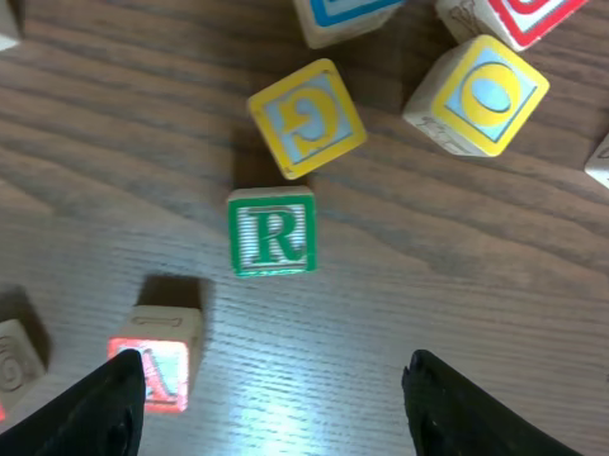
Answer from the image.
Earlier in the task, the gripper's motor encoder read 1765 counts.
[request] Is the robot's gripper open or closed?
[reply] Open
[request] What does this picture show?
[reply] Several wooden letter blocks are scattered on a dark wood-grain surface, with two black gripper fingers at the bottom edge.
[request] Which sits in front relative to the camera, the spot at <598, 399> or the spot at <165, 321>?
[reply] The spot at <165, 321> is closer to the camera.
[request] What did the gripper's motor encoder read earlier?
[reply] 1765 counts
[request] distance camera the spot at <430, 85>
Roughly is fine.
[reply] Estimated at 150 millimeters.
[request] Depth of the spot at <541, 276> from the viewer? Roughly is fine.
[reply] Approximately 186 millimeters.
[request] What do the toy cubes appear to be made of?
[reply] They appear to be made of wood.
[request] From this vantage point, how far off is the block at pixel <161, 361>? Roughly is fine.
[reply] The depth is 147 millimeters.
